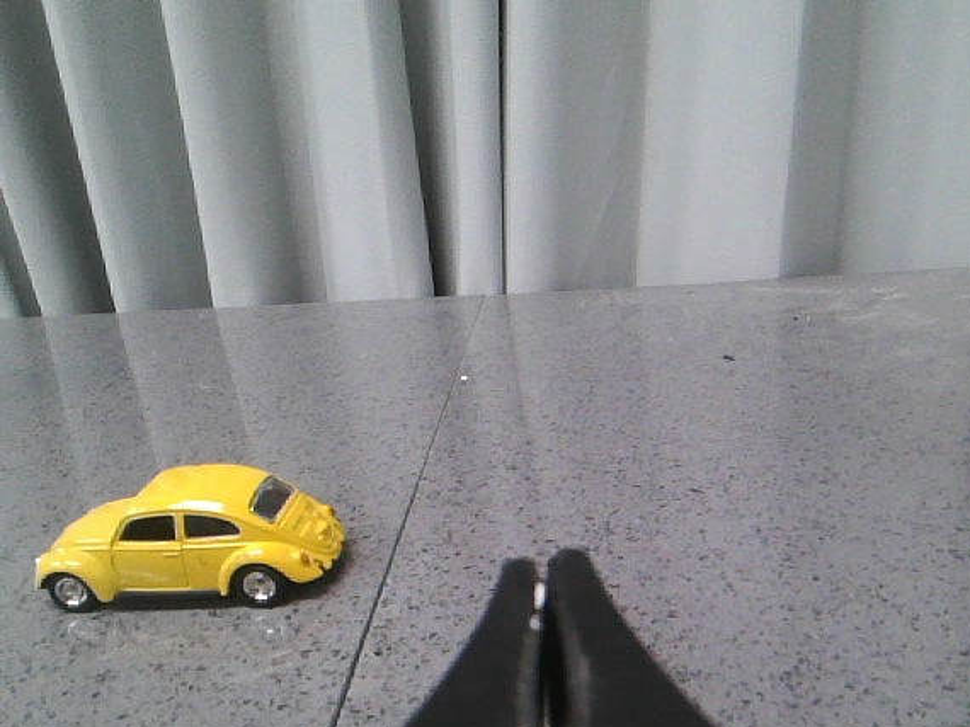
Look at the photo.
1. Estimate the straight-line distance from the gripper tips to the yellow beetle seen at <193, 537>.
about 218 mm
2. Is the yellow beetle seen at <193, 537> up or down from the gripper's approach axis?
down
